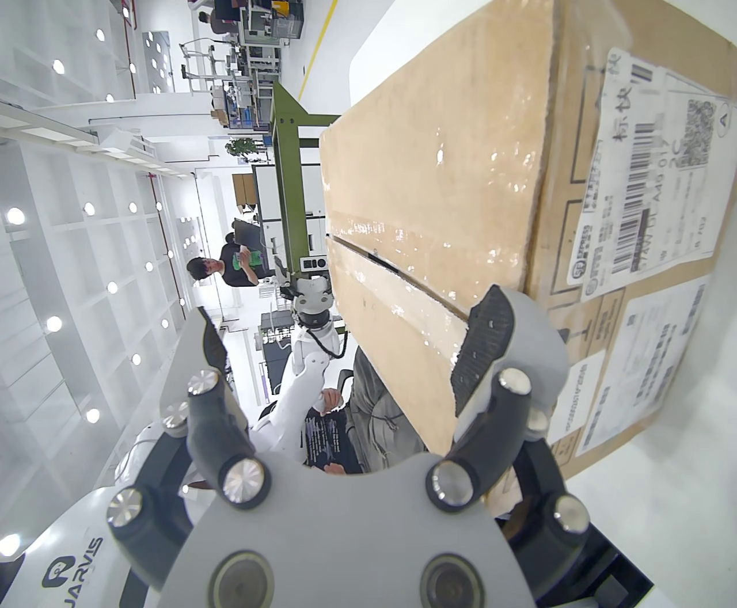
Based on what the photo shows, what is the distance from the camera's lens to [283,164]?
27.52 inches

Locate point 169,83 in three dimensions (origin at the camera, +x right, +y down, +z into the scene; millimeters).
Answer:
(-3652, -4118, 5011)

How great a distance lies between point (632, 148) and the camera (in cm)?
8.2

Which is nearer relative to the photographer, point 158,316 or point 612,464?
point 612,464

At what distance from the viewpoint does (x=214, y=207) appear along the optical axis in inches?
242.25

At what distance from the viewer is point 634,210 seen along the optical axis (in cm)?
9.3

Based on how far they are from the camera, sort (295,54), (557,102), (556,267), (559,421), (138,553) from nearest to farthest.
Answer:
(138,553) → (557,102) → (556,267) → (559,421) → (295,54)

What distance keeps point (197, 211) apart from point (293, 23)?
450.5 cm

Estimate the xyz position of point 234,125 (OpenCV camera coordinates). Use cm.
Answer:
(-228.0, -312.4, 493.3)

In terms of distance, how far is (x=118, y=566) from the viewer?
241 mm

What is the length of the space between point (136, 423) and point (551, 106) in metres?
6.547

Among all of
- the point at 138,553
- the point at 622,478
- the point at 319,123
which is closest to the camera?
the point at 138,553

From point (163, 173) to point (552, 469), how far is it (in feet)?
25.685

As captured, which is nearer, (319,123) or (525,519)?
(525,519)

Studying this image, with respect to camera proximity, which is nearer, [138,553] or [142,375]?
[138,553]

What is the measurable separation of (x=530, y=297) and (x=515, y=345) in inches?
1.05

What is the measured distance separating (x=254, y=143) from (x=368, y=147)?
6077mm

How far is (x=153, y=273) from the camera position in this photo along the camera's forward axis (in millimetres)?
5866

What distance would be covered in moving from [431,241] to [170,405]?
12.8 cm

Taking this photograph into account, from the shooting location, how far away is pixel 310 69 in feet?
10.287

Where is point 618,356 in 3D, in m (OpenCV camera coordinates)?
(0.129, 0.031, 0.125)

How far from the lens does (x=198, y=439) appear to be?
0.205ft

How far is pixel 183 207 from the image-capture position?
619.8cm
